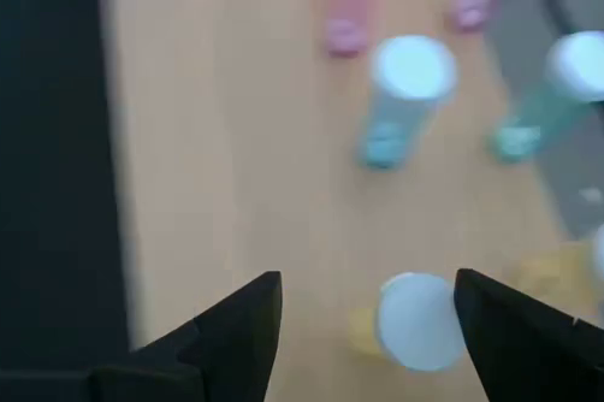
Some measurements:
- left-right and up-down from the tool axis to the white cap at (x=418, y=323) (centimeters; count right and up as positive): [1.4, -1.1]
